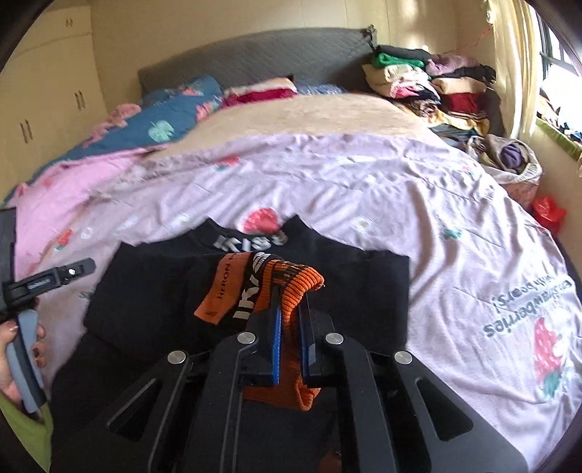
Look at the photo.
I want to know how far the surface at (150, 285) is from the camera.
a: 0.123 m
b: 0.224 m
b: 0.224 m
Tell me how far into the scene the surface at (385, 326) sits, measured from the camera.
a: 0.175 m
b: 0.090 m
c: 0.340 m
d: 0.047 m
a: 0.175 m
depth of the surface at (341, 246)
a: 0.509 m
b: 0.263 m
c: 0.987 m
b: 0.263 m
